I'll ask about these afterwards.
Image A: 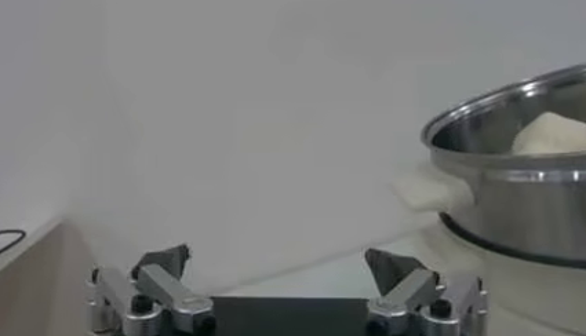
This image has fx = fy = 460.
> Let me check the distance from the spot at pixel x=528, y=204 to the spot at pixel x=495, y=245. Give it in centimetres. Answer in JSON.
{"answer_cm": 5.1}
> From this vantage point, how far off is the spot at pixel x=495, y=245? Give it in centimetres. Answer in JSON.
{"answer_cm": 34.0}
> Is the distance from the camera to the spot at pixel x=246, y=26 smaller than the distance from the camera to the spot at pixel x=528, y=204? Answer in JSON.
{"answer": false}
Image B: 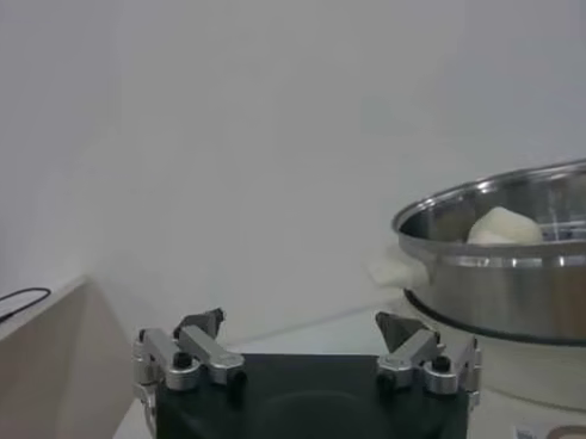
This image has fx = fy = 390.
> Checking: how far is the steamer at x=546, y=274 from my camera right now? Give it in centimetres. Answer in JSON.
{"answer_cm": 26.1}
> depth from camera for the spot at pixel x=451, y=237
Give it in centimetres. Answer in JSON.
{"answer_cm": 47.1}
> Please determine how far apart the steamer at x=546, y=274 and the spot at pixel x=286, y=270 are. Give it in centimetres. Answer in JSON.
{"answer_cm": 48.4}
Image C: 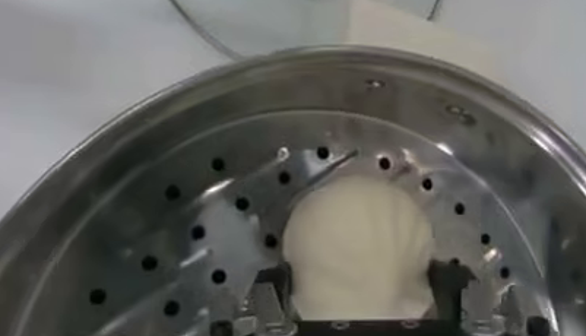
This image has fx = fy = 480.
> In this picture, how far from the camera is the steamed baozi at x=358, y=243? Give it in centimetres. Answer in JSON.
{"answer_cm": 22.8}
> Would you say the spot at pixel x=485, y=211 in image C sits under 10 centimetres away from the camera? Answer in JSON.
{"answer": false}
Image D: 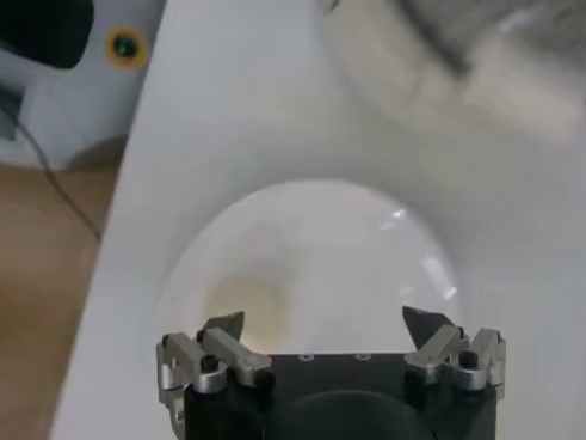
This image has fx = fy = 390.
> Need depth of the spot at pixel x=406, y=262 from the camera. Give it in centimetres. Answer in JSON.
{"answer_cm": 41.3}
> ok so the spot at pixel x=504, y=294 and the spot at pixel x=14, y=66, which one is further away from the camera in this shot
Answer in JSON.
{"answer": "spot at pixel x=14, y=66"}
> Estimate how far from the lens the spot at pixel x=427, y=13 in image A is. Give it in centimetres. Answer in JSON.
{"answer_cm": 65.0}
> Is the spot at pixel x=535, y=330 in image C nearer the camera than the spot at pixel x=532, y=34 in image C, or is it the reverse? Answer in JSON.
{"answer": "spot at pixel x=535, y=330 in image C"}
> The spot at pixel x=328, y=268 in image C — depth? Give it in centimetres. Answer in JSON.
{"answer_cm": 22.8}
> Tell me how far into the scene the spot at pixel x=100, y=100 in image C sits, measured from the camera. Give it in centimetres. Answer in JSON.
{"answer_cm": 38.1}
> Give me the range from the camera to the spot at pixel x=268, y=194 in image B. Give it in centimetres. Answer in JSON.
{"answer_cm": 68.6}
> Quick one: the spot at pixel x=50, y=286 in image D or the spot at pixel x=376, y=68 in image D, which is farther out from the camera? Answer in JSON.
{"answer": "spot at pixel x=50, y=286 in image D"}
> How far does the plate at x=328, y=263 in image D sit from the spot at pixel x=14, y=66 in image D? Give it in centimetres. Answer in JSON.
{"answer_cm": 81.7}
